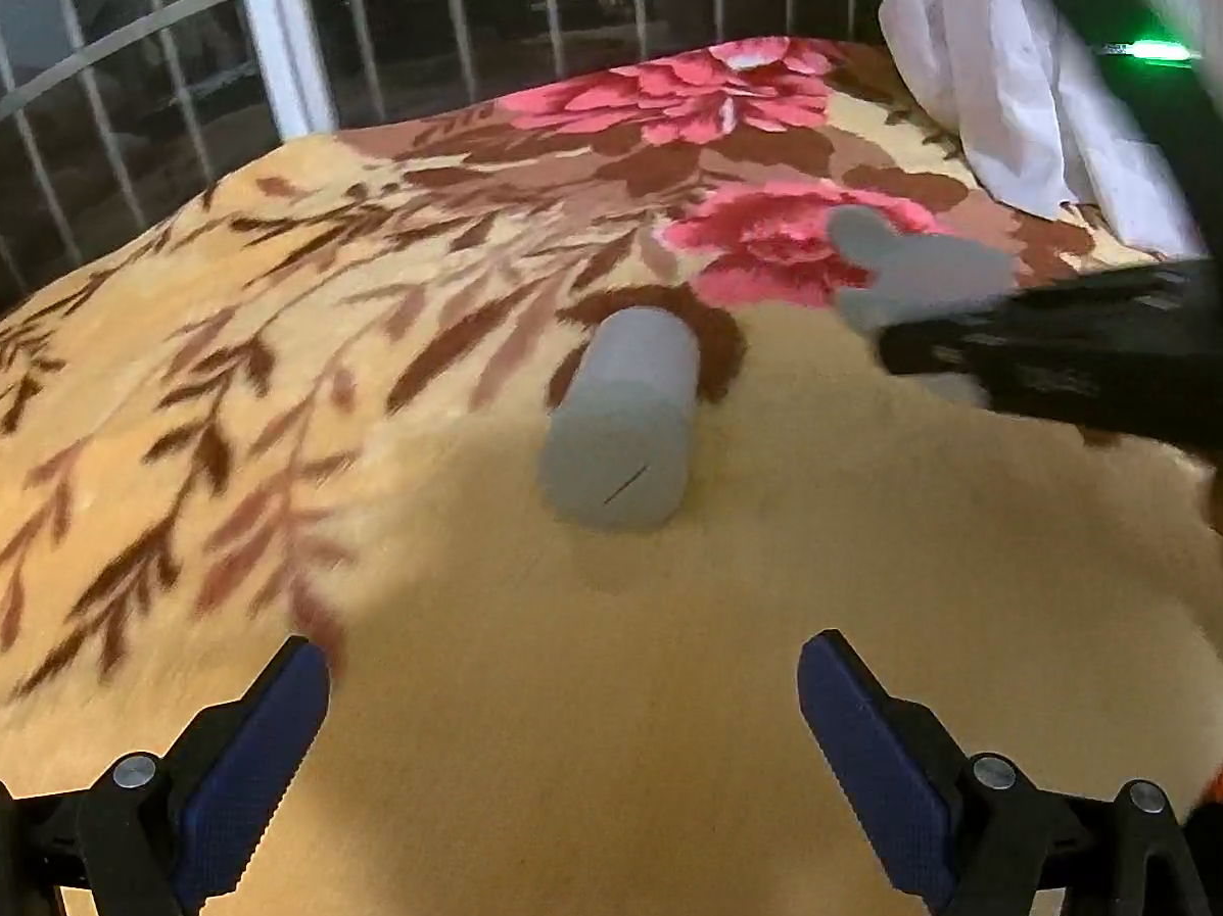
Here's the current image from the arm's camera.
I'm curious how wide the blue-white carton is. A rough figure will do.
I don't see the blue-white carton anywhere in the frame.
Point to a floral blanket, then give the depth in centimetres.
(461, 732), 15 cm
